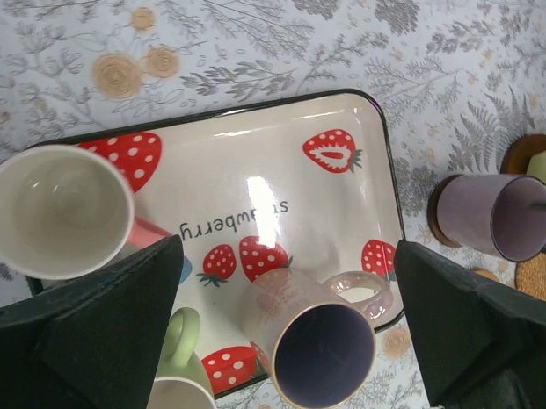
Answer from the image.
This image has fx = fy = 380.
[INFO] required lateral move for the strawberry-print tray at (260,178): left
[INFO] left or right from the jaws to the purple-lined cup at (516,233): right
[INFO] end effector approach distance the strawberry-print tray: 17.7 centimeters
